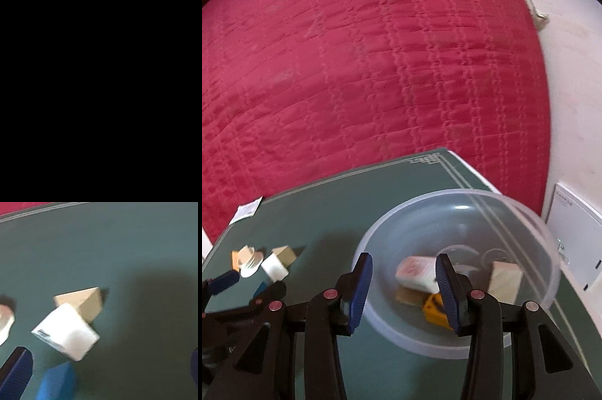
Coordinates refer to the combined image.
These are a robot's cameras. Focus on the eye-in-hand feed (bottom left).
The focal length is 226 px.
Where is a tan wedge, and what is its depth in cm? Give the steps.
Location: (84, 302)
Edges: (77, 291), (83, 319)
Apparent size = √((83 - 77)² + (319 - 291)²) = 29 px
Real size ≈ 2.5 cm
Distance = focal length × real size / apparent size = 226 × 2.5 / 29 = 19.5 cm
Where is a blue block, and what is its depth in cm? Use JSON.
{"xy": [57, 386], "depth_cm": 13.9}
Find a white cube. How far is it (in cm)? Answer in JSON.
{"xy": [68, 331], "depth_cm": 18.0}
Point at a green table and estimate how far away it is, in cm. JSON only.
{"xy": [148, 256], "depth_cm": 27.8}
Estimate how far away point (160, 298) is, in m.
0.22
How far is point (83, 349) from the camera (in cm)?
18.3
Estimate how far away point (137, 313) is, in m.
0.21
